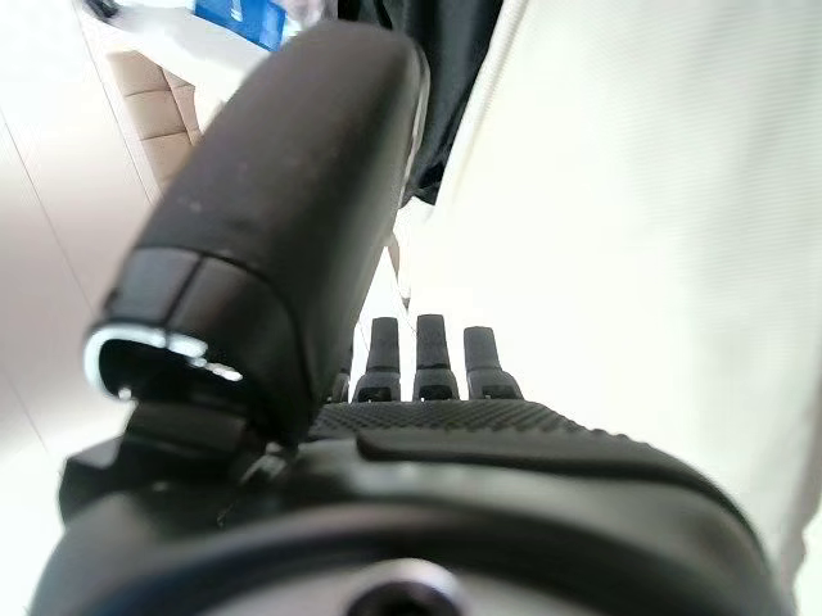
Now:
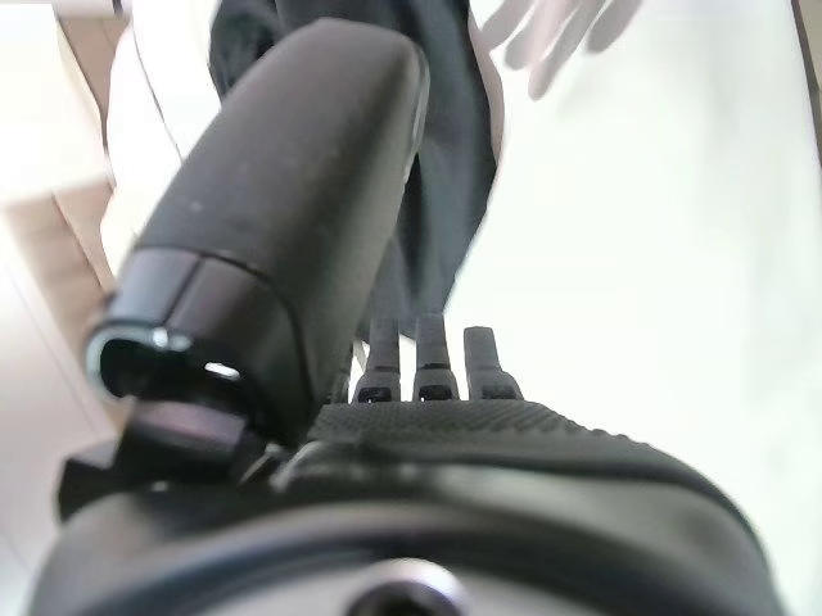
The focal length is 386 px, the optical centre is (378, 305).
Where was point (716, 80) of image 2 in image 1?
out of view
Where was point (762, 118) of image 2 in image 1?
out of view
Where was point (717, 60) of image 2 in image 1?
out of view
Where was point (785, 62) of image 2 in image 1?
out of view
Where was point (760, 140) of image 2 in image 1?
out of view
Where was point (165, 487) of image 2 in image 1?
on the gripper
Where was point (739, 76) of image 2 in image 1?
out of view
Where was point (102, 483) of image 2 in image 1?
on the gripper
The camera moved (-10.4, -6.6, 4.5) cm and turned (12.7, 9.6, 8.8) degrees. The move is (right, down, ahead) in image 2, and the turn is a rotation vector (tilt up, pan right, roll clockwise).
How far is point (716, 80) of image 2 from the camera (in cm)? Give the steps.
In image 1: out of view, so can't triangulate
Depth by eye ~ 27.9 cm
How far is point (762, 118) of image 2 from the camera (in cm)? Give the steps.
In image 1: out of view, so can't triangulate
Depth by eye ~ 28.0 cm
